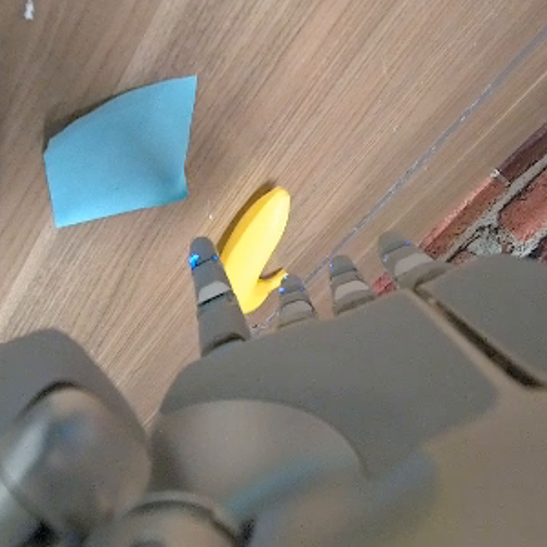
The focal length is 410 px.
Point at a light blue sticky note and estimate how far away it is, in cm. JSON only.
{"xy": [115, 155], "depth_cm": 20.9}
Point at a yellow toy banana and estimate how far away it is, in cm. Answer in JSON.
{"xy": [256, 234], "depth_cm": 31.5}
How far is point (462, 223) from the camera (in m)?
0.64
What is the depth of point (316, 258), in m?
0.48
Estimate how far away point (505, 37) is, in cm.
34.6
